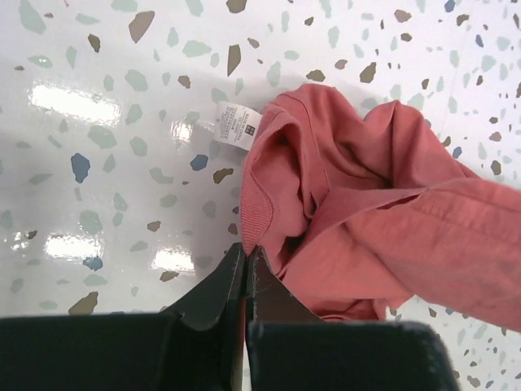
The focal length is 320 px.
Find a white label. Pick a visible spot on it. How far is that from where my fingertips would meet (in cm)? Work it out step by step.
Where the fingertips would meet: pixel (248, 250), depth: about 14.8 cm
White label: pixel (236, 125), depth: about 25.0 cm
Forward = object depth - fingertip depth = 25.0 - 14.8 = 10.2 cm
Right of the fingertips: about -1.5 cm
Down from the fingertips: about -8.2 cm
Straight-line distance = sqrt(forward^2 + right^2 + down^2) = sqrt(10.2^2 + (-1.5)^2 + (-8.2)^2) = 13.2 cm
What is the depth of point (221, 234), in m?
0.278
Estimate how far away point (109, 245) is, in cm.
24.8
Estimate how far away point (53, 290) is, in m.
0.238
